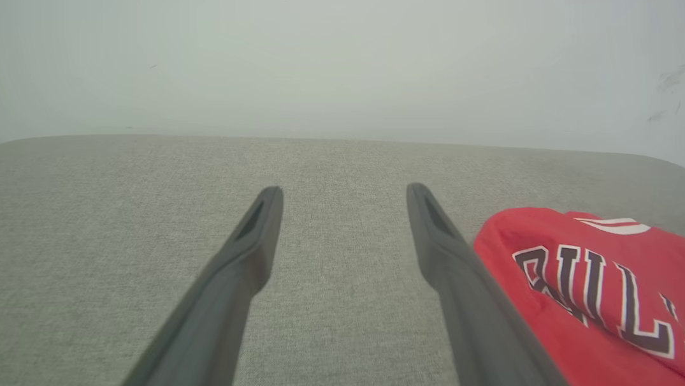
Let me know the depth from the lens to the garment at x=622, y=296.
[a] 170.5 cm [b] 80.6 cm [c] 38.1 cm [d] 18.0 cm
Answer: [d]
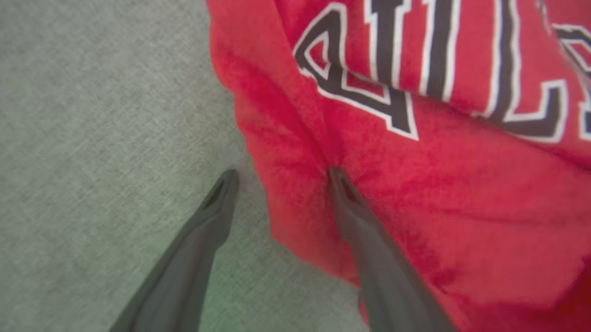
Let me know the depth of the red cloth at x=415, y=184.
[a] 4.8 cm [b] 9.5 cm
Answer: [b]
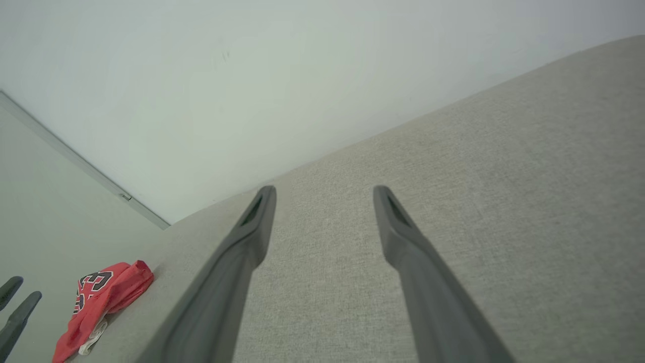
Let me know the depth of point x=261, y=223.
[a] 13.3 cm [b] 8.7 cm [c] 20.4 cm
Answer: [b]
